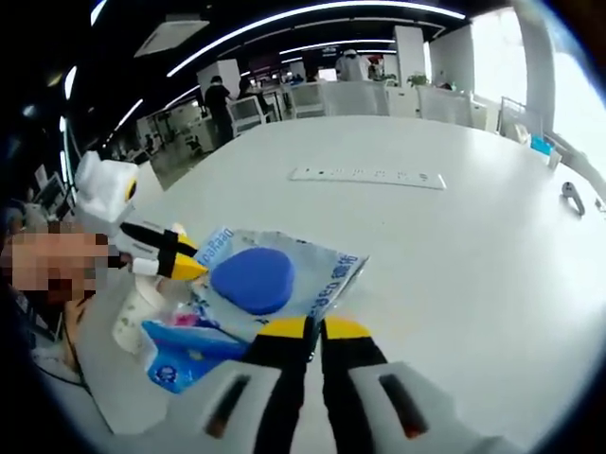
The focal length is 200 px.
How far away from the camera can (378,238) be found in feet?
0.77

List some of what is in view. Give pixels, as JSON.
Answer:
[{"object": "square white ceiling vent", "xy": [180, 34]}]

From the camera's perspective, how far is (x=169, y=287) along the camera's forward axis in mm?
224

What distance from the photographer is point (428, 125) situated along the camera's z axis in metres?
0.59

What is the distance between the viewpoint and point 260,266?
192 millimetres

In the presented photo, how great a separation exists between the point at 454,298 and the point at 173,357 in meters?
0.28

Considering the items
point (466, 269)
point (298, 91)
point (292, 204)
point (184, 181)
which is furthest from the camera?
point (298, 91)

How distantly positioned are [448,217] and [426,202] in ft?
0.14

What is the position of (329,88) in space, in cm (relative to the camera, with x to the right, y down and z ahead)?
(12.3, -93.0, 106.1)

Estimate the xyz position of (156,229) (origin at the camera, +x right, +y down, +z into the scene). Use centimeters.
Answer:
(-20.5, -0.1, 20.6)

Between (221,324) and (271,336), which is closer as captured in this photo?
(271,336)

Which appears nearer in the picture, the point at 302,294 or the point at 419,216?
the point at 302,294

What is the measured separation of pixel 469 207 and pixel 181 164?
495.6 centimetres

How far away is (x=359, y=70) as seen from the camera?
174.9 centimetres

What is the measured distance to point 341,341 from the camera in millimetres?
82

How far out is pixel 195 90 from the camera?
3.94m

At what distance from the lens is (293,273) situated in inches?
6.86

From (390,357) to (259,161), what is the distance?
0.51 m
